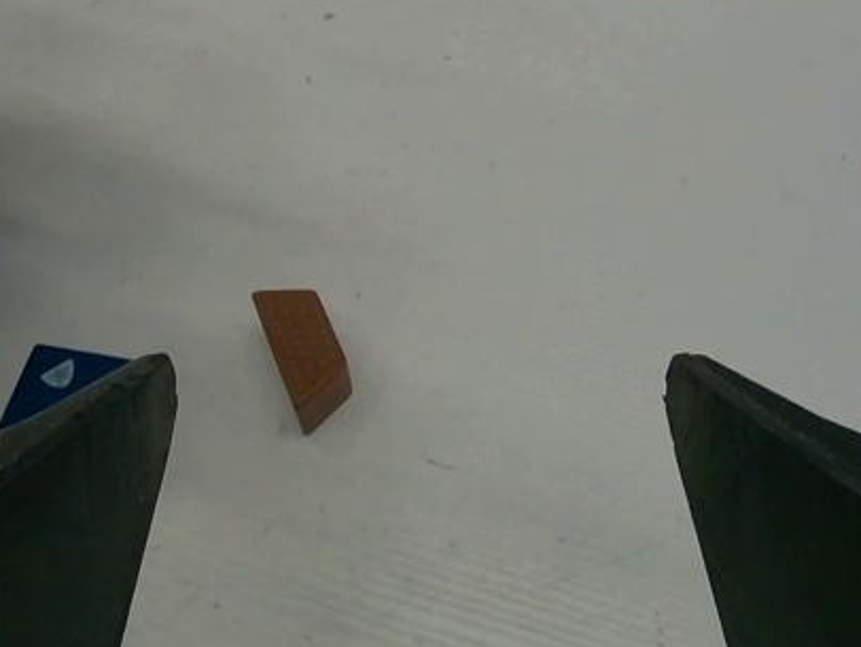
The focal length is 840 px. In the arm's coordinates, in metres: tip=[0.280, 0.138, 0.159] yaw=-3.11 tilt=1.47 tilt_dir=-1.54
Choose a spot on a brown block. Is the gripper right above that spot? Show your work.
Brown block: at (302, 357)
Spot straight below the gripper: (426, 578)
Gap right in the image ≈ -0.046 m
Gap up in the image ≈ 0.070 m
Image right, in the arm's axes = (cos(yaw), sin(yaw)) = (cos(-3.11), sin(-3.11)) = (-1.000, -0.032)
Image up, in the arm's axes = (-sin(yaw), cos(yaw)) = (0.032, -1.000)
Move = gap right × image right + gap up × image up = -0.046 × (-1.000, -0.032) + 0.070 × (0.032, -1.000) = (0.048, -0.069) m
Target = tip + move = (0.280, 0.138) + (0.048, -0.069) = (0.328, 0.069) m
Distance to move = √(0.048² + (-0.069)²) = 0.084 m
Lined up (within 0.02 m)? 0.084 ≥ 0.02, so no
